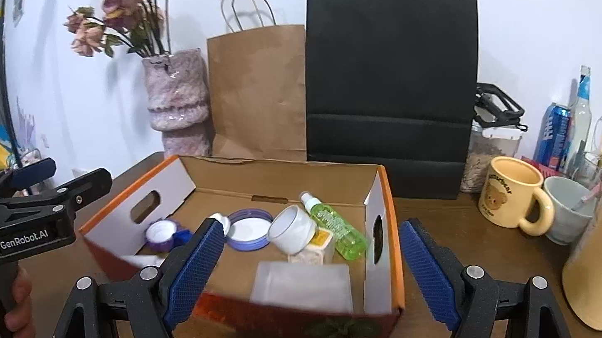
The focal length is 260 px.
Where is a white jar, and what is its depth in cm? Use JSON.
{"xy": [293, 227], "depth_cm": 22.8}
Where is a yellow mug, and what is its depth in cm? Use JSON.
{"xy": [513, 198], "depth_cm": 26.7}
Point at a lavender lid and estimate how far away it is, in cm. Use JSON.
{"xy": [250, 229], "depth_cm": 31.1}
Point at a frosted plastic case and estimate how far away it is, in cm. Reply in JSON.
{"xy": [303, 285], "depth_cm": 19.3}
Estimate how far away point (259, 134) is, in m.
0.444
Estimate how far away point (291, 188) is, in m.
0.373
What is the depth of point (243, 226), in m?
0.317
